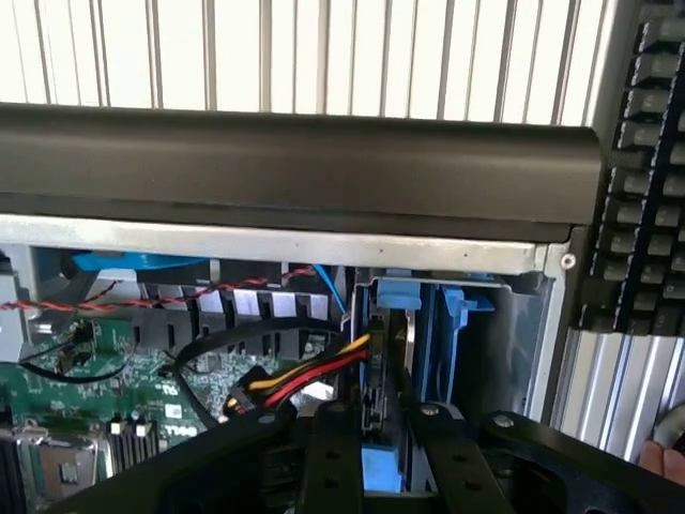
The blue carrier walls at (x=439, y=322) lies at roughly 206 mm from the camera.
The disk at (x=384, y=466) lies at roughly 177 mm from the camera.
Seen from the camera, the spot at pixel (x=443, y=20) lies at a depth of 282 mm.
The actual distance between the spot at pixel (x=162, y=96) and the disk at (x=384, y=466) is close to 283 mm.
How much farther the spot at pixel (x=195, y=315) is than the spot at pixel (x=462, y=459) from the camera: 155 mm.
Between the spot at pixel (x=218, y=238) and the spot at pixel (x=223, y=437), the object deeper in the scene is the spot at pixel (x=218, y=238).
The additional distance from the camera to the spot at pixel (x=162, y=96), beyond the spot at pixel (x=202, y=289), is 77 mm.
